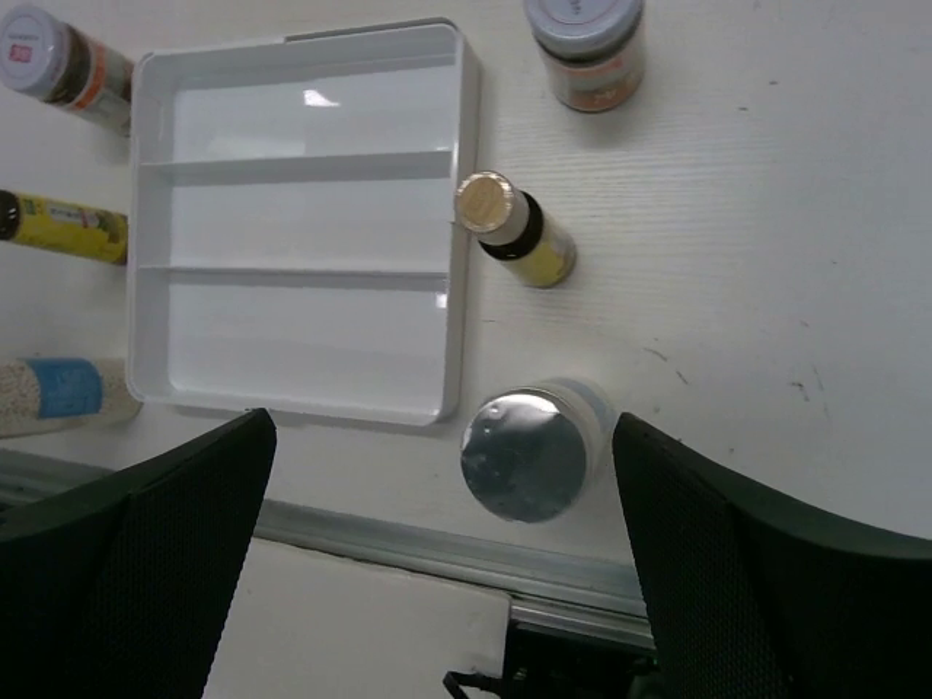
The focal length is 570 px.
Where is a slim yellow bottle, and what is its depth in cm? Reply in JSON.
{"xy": [513, 229], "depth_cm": 25.5}
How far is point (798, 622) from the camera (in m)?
0.066
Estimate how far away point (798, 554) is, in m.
0.066
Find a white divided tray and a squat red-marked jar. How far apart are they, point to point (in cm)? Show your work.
White divided tray: at (299, 251), depth: about 44.4 cm
Squat red-marked jar: at (590, 40), depth: about 28.9 cm
Gap across the image: about 20.9 cm
Depth gap = 44.4 - 28.9 = 15.5 cm
Straight-line distance = sqrt(gap across the image^2 + depth gap^2) = sqrt(20.9^2 + 15.5^2) = 26.0 cm
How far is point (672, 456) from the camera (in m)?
0.109
